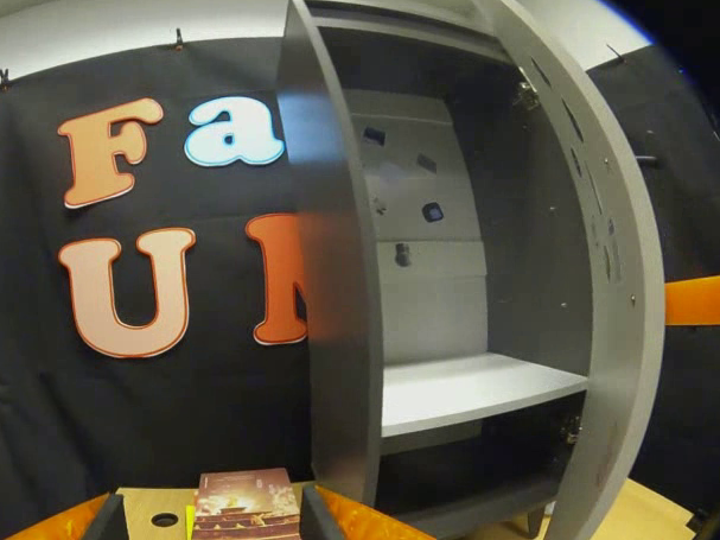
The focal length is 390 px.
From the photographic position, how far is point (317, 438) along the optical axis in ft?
1.978

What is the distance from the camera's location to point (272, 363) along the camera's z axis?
773mm

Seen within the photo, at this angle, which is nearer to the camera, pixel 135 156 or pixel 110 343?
pixel 110 343

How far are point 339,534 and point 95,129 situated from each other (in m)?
1.017

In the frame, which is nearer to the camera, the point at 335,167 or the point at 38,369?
the point at 335,167

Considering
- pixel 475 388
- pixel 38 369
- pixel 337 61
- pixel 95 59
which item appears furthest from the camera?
pixel 95 59

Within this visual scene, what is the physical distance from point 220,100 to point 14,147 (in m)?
0.556

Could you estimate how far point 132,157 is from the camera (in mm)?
755

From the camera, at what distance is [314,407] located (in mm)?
627

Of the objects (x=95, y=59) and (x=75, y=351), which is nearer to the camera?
(x=75, y=351)

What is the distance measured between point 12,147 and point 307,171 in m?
0.797

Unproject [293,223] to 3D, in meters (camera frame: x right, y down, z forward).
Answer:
(-0.138, -0.113, 0.813)

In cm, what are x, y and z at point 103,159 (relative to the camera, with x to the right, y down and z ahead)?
(-56.7, -32.9, 72.9)

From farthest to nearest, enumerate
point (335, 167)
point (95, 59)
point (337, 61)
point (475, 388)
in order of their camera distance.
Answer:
point (95, 59) → point (337, 61) → point (475, 388) → point (335, 167)

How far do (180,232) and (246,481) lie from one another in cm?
59.1

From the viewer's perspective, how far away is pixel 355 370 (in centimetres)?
39.9

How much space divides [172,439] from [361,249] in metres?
0.687

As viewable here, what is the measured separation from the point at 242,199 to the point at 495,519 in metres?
0.829

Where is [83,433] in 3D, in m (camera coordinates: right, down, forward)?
(-0.617, 0.429, 0.637)

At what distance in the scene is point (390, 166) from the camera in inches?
28.56

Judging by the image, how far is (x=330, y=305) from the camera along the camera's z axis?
49.3cm

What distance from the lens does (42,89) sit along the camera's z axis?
676mm

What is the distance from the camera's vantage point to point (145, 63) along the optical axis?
0.794 m
